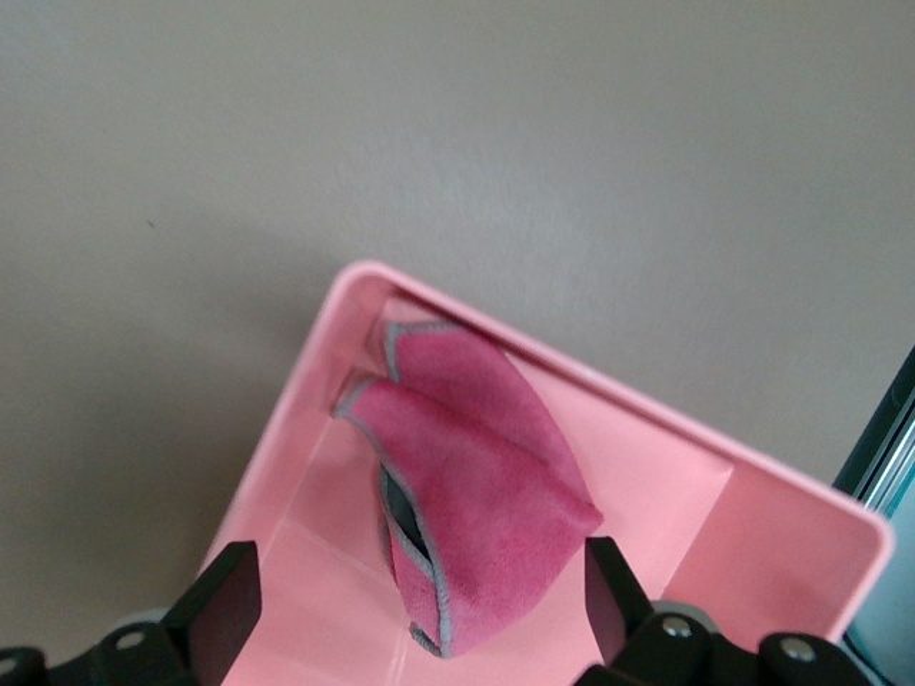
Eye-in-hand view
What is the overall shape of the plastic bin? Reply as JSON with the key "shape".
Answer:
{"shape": "rectangular with rounded corners"}
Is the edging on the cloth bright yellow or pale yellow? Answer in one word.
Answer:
Grey
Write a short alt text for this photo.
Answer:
Folded cloth in a pink plastic bin
Estimate the distance between the camera and the cloth located at (x=479, y=473). Tell me briefly.
Answer:
284mm, roughly.
Left or right: where is the cloth located at (x=479, y=473) relative to the jaws? Tell me briefly.
Answer:
Right for the cloth located at (x=479, y=473).
